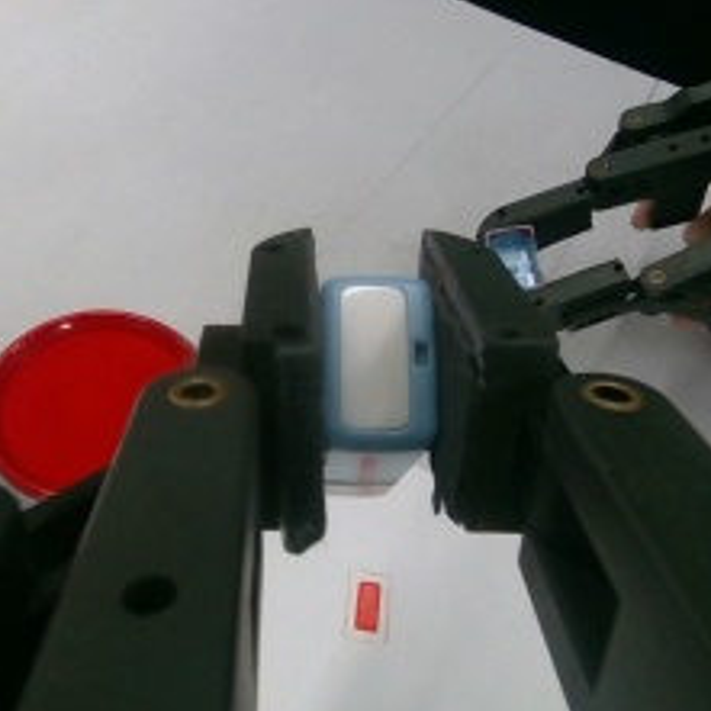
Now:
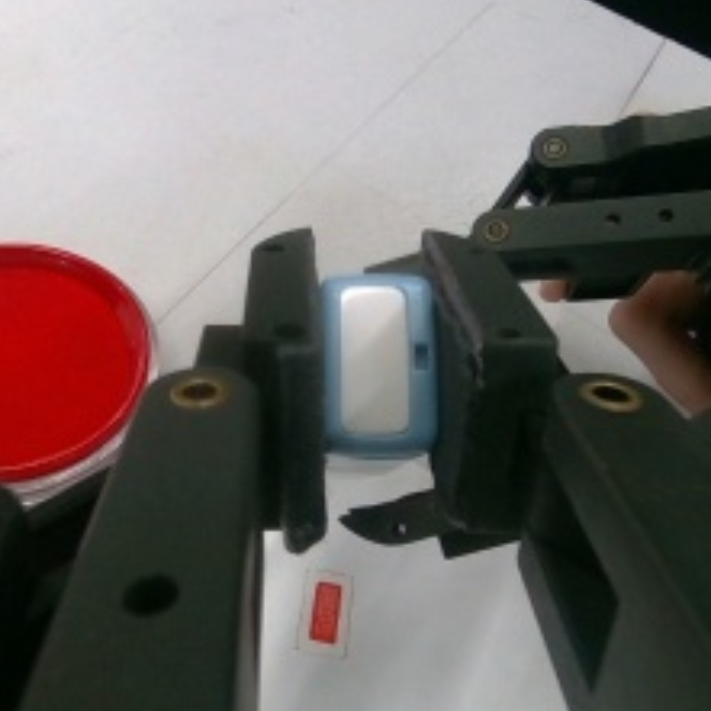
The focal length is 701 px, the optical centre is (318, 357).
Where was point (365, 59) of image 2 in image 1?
[380, 125]
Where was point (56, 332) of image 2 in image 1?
[134, 382]
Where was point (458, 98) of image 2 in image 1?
[466, 153]
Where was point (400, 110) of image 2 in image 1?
[414, 169]
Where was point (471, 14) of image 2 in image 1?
[475, 75]
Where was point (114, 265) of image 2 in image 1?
[178, 324]
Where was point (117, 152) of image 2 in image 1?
[172, 225]
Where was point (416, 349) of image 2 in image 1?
moved
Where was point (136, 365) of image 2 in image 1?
hidden
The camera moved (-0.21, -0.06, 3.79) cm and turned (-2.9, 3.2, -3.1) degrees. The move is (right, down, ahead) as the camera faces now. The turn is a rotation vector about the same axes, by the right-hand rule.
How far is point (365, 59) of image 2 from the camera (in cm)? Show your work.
In image 1: (380, 125)
Lens distortion: small
With the camera's turn undone = (380, 125) rotated by (2.9, -3.2, 3.1) degrees = (355, 89)
Shift in y = 89 - 59 = 30 px
Pixels from centre = 89 - 357 = -268 px
Depth = (focal length * move down - pixels from centre * move ahead) / shift = (701 * (-0.06) - (-268) * 3.79) / 30 = (-42.06 - (-1015.72)) / 30 = 973.66 / 30 = 32.5 cm
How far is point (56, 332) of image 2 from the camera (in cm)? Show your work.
In image 1: (134, 382)
Lens distortion: small
With the camera's turn undone = (134, 382) rotated by (2.9, -3.2, 3.1) degrees = (91, 335)
Shift in x = 91 - 56 = 35 px
Pixels from centre = 91 - 318 = -227 px
Depth = (focal length * move right - pixels from centre * move ahead) / shift = (701 * (-0.21) - (-227) * 3.79) / 35 = (-147.21 - (-860.33)) / 35 = 713.12 / 35 = 20.4 cm
